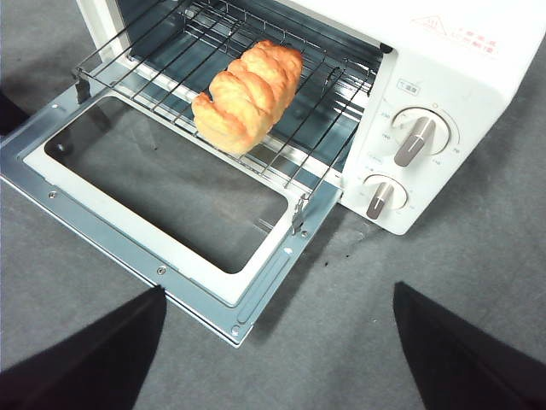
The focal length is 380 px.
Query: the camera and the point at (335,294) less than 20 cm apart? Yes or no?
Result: No
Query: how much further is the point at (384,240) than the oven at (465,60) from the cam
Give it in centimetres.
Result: 17.3 cm
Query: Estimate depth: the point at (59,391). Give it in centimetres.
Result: 7.2 cm
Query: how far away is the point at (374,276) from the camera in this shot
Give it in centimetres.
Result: 35.9 cm
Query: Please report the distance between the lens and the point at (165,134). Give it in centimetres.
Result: 42.5 cm
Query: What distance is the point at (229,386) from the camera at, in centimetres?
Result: 30.7 cm
